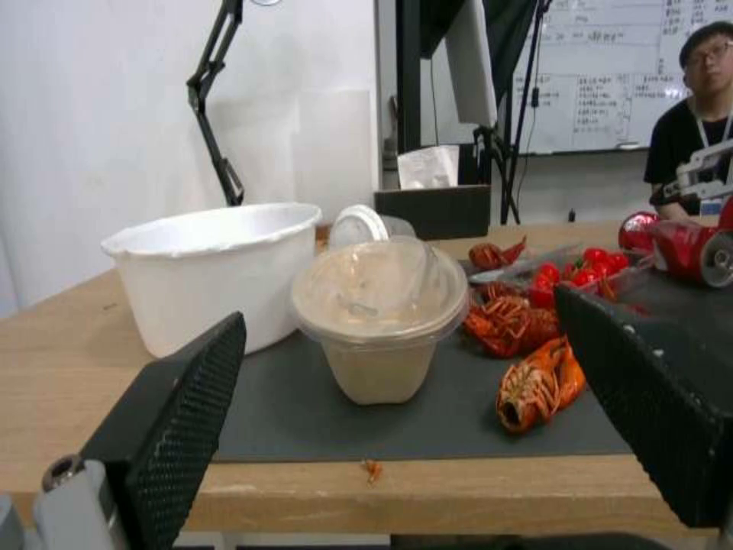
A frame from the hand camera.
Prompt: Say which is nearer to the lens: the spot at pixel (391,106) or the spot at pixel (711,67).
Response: Looks like the spot at pixel (711,67).

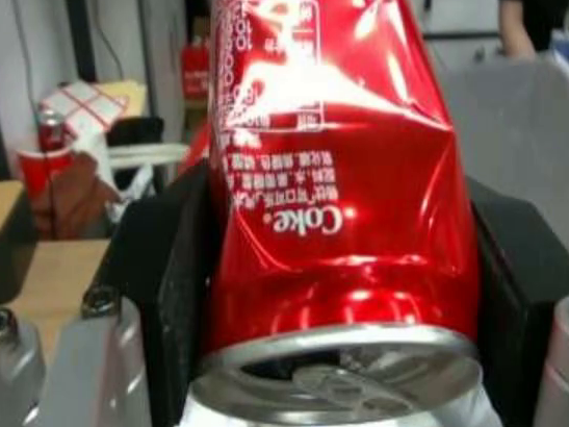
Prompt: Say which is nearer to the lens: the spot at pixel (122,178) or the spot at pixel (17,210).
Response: Looks like the spot at pixel (17,210).

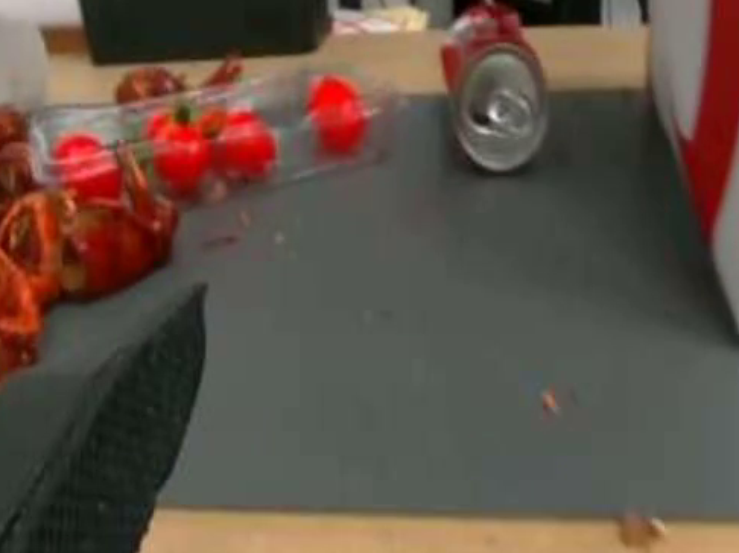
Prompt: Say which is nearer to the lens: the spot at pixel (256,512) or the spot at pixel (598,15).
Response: Looks like the spot at pixel (256,512).

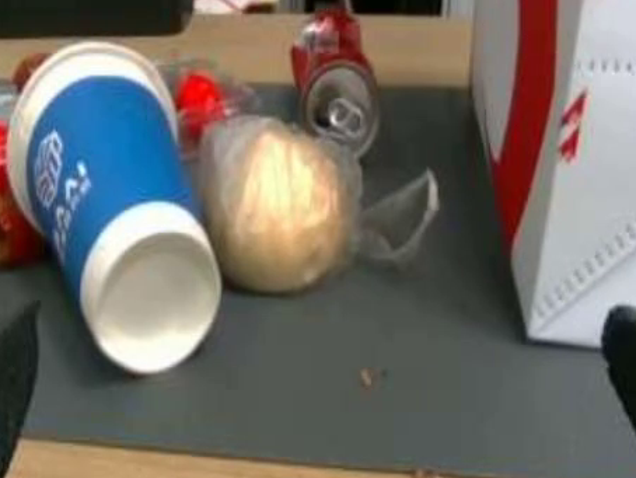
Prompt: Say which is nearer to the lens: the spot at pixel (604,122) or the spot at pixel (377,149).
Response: Looks like the spot at pixel (604,122).

